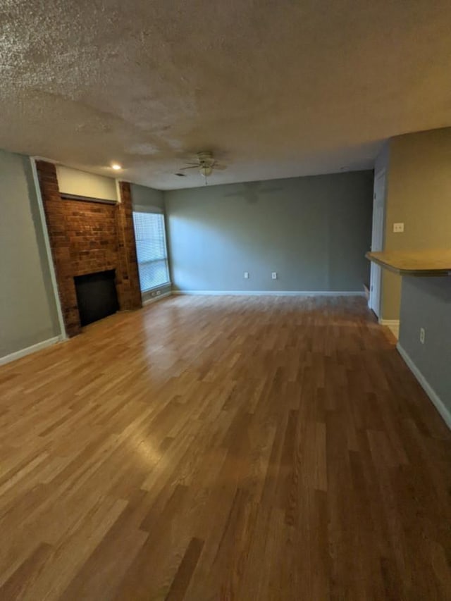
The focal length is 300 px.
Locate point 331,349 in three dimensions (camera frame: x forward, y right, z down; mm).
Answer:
(3459, 1203, 552)

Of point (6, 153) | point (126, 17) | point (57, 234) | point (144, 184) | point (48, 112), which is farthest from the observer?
point (144, 184)

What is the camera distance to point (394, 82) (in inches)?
89.1

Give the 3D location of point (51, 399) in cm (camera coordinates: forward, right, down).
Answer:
(270, -154, 87)

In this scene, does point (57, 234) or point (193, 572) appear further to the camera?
point (57, 234)

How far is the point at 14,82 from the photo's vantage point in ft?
6.59

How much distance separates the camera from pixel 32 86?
2064 millimetres

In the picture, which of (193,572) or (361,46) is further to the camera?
(361,46)

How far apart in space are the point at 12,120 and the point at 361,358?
393 centimetres

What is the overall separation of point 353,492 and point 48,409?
232cm

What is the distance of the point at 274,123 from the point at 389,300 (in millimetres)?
2660

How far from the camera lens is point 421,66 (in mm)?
2055

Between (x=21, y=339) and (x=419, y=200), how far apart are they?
17.0 ft

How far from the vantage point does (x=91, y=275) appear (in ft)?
16.7

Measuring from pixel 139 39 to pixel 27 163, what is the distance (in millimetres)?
2937

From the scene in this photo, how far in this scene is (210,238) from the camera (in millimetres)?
6812

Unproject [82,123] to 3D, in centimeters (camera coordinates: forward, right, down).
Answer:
(276, -129, -160)

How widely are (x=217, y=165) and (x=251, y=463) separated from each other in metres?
4.29

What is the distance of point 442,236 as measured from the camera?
12.3 feet

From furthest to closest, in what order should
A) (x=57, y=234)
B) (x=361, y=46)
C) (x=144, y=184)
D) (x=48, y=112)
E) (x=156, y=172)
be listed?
1. (x=144, y=184)
2. (x=156, y=172)
3. (x=57, y=234)
4. (x=48, y=112)
5. (x=361, y=46)

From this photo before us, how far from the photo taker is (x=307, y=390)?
259 cm

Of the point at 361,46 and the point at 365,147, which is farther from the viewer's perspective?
the point at 365,147

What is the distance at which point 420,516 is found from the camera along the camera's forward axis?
141 centimetres
